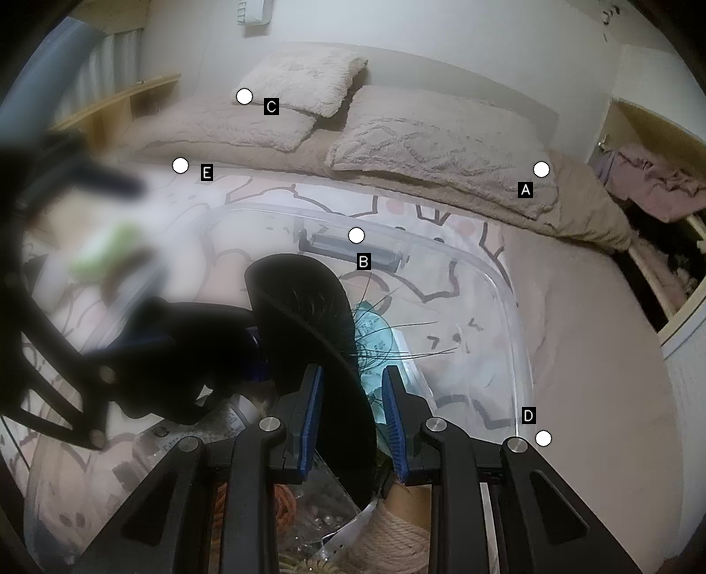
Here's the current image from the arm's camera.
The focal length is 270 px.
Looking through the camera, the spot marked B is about 21.9 centimetres away.
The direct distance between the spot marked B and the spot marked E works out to 83.0 centimetres.
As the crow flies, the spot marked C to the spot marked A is 96.7 centimetres.
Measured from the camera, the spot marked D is 28.5 centimetres away.
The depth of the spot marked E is 67.3 centimetres.
